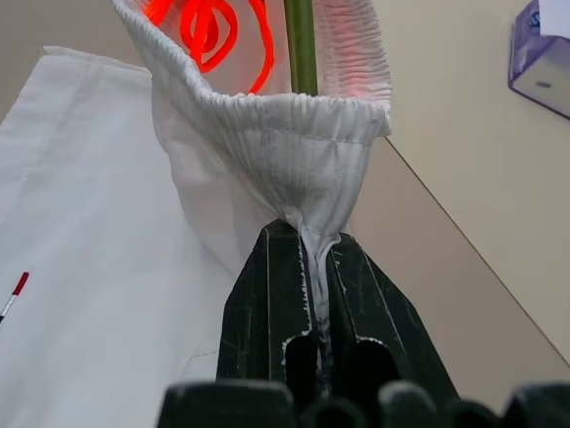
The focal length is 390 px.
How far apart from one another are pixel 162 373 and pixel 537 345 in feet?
0.82

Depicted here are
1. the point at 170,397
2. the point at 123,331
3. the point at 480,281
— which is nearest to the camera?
the point at 170,397

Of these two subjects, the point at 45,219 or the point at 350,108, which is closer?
the point at 350,108

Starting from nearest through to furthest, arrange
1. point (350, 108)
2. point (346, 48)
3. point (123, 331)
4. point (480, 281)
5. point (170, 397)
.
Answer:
point (170, 397) → point (350, 108) → point (346, 48) → point (123, 331) → point (480, 281)

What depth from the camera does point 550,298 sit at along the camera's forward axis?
0.29m

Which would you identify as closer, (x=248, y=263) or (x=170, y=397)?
(x=170, y=397)

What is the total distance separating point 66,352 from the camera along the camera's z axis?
7.20 inches

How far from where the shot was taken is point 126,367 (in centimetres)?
18.9

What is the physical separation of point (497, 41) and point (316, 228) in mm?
457

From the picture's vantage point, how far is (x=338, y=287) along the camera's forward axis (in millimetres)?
68

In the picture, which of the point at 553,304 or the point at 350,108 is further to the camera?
the point at 553,304

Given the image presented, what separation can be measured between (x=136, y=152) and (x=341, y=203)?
19.1 cm

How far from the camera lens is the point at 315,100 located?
68mm

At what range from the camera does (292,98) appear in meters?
0.07

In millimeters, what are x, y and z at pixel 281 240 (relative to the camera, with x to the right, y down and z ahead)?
(-1, 5, 74)

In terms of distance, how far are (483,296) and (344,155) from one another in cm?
24.9

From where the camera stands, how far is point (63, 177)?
0.716ft

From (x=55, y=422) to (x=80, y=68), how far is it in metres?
0.21

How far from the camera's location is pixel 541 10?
1.205ft

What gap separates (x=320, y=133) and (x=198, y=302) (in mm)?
165

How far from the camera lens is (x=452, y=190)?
12.22 inches

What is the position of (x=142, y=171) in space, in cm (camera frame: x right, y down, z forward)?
(-8.6, -2.5, 23.0)

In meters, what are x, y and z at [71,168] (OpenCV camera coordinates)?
(-0.125, -0.026, 0.221)
